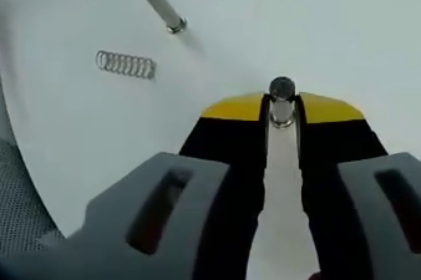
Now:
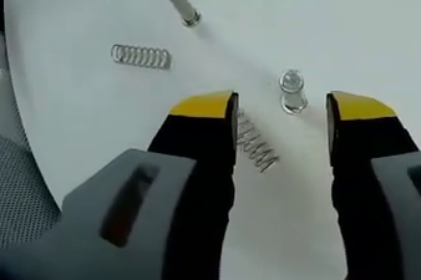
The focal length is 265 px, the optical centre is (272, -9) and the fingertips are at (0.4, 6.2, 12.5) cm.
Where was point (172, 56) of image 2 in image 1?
[156, 65]
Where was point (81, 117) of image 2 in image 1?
[66, 125]
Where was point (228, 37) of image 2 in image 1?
[215, 45]
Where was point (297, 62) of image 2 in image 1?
[288, 68]
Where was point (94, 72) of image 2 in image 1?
[80, 78]
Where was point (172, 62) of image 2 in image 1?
[156, 72]
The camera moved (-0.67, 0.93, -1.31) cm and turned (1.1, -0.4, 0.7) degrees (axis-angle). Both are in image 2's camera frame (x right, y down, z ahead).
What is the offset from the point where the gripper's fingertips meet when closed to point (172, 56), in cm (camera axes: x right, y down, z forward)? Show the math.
In image 1: (156, 65)
Lens distortion: too large to triangulate
Depth ≈ 19.7 cm
Right of the camera ≈ -8.1 cm
Down from the camera ≈ 5.3 cm
Offset = (right, down, depth) - fingertips = (-8.1, 5.3, 19.7) - (0.4, 6.2, 12.5) = (-8.5, -0.9, 7.2) cm
Between the fingers? no
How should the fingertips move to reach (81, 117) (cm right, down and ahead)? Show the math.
In image 1: (66, 125)
Lens distortion: too large to triangulate
Depth ≈ 16.0 cm
Right of the camera ≈ -16.2 cm
Down from the camera ≈ 10.7 cm
Offset = (right, down, depth) - fingertips = (-16.2, 10.7, 16.0) - (0.4, 6.2, 12.5) = (-16.6, 4.5, 3.5) cm
Between the fingers? no
